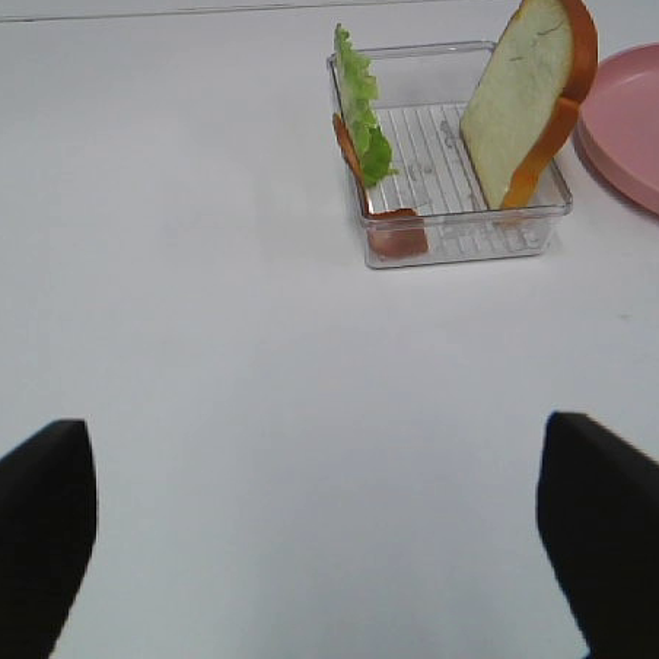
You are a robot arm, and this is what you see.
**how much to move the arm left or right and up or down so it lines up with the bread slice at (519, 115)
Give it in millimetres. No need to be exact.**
right 139 mm / up 4 mm

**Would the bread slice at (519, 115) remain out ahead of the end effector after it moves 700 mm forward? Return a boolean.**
false

